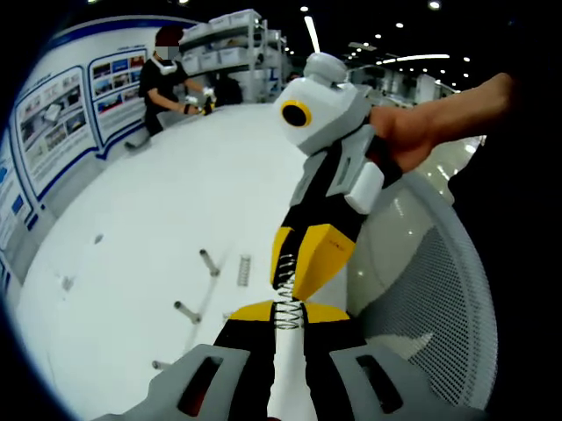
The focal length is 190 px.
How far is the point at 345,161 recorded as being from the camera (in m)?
0.126

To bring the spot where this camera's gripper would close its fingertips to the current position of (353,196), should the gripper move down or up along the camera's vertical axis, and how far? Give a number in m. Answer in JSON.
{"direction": "up", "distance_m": 0.069}

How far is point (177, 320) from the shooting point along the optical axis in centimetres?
20.9

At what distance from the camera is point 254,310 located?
0.091m

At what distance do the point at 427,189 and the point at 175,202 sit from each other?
518mm

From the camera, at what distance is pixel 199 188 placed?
0.453 m

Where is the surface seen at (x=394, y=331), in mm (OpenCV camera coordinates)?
(148, 155, 180)

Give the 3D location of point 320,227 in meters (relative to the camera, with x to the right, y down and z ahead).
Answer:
(0.022, 0.007, 0.109)

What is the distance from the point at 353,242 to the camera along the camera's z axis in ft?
0.361

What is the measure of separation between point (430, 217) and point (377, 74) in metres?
6.668

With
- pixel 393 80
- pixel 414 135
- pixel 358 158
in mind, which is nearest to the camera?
pixel 358 158

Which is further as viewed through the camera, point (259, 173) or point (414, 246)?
point (259, 173)

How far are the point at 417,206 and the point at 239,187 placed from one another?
0.387 m

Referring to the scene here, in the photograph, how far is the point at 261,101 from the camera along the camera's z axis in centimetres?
222.7

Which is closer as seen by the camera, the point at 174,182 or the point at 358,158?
the point at 358,158

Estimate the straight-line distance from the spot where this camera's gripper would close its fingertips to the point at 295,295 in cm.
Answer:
1.6

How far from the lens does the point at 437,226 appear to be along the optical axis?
17.8cm

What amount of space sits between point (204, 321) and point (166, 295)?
0.273 feet

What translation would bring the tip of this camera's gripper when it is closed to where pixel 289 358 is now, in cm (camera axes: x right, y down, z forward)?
(0.3, 12.0, 6.6)

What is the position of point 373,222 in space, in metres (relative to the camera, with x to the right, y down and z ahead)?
(0.160, 0.013, 0.305)

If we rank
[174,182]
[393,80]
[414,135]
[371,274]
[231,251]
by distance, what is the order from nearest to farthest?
1. [414,135]
2. [371,274]
3. [231,251]
4. [174,182]
5. [393,80]

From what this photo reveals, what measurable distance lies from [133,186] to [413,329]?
2.618 feet

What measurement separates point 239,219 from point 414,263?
1.049 feet

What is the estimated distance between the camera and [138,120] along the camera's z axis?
1625 mm

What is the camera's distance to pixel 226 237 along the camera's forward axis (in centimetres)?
33.2

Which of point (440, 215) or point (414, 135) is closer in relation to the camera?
point (414, 135)

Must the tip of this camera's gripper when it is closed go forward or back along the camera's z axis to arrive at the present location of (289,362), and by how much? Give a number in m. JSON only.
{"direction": "forward", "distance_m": 0.061}
